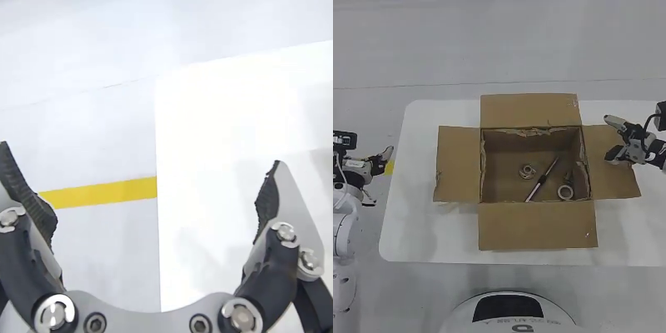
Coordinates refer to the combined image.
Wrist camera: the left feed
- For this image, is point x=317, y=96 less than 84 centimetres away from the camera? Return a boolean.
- True
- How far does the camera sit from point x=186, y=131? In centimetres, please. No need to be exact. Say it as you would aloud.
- Forty-three centimetres.
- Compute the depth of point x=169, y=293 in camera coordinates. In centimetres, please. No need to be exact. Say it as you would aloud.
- Thirty-three centimetres.
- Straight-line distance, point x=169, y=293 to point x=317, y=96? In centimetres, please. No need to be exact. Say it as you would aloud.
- Thirty-eight centimetres.
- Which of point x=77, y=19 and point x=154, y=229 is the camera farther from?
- Point x=77, y=19.
